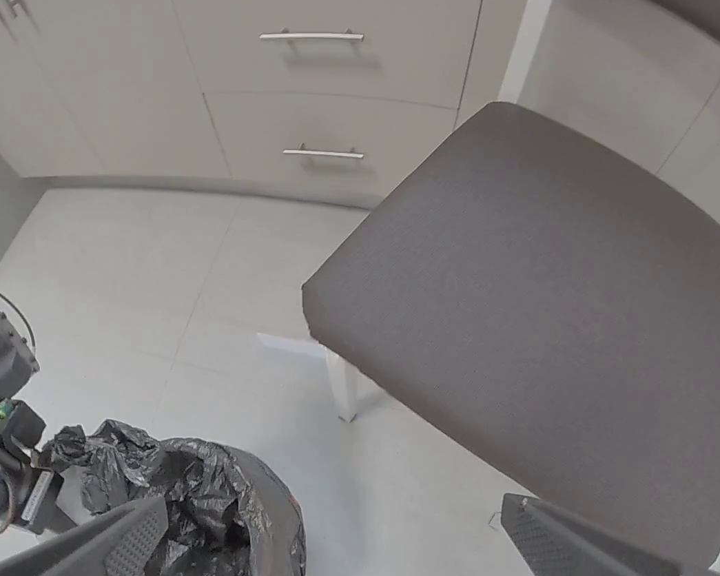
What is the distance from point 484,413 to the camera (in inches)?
7.77

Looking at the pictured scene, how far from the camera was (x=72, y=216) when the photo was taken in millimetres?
877

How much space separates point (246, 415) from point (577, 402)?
57.3 cm

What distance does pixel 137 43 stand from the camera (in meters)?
0.489

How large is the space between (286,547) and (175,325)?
0.540m

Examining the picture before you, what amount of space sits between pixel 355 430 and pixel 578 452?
1.574 ft

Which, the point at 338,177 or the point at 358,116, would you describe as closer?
the point at 358,116

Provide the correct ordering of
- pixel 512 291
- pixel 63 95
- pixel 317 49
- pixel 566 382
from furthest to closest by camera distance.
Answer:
pixel 63 95
pixel 317 49
pixel 512 291
pixel 566 382

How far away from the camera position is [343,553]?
504 millimetres

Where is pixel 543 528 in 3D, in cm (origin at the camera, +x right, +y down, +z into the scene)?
(4.5, 5.5, 6.9)

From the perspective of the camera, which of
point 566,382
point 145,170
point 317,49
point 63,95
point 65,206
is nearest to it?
point 566,382

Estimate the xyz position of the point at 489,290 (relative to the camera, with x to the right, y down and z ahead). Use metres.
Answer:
(0.090, 0.001, 0.242)

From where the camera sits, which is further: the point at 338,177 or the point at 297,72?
the point at 338,177

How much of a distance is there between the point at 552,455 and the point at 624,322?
0.397 ft

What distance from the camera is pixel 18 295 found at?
738 mm

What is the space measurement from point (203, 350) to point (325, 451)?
0.323m

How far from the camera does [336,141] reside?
2.126 feet

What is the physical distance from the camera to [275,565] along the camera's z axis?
305mm

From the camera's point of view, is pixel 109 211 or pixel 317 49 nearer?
pixel 317 49

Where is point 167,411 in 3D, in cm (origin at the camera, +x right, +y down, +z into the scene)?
(-37.8, 23.9, 61.4)

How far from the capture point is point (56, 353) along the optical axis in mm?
661

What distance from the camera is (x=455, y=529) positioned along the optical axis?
528 millimetres

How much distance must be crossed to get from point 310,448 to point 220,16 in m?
0.731
